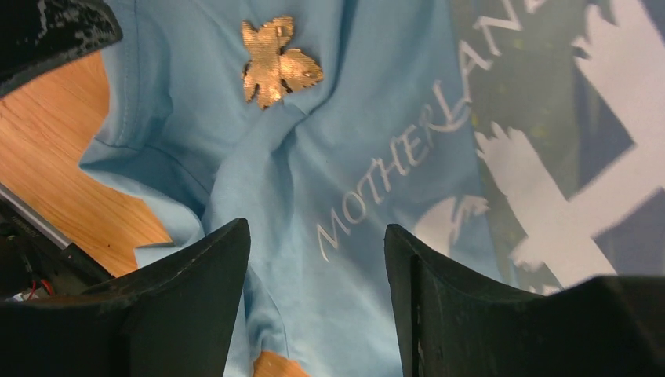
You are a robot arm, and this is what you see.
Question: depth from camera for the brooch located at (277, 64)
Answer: 16.2 centimeters

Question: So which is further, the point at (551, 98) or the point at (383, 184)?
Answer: the point at (383, 184)

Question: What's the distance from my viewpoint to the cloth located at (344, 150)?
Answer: 16.4 centimeters

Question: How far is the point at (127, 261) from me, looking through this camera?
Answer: 26.7 centimeters

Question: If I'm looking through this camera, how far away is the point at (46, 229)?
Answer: 30.3 centimeters

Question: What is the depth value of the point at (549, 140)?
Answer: 12.8 centimeters

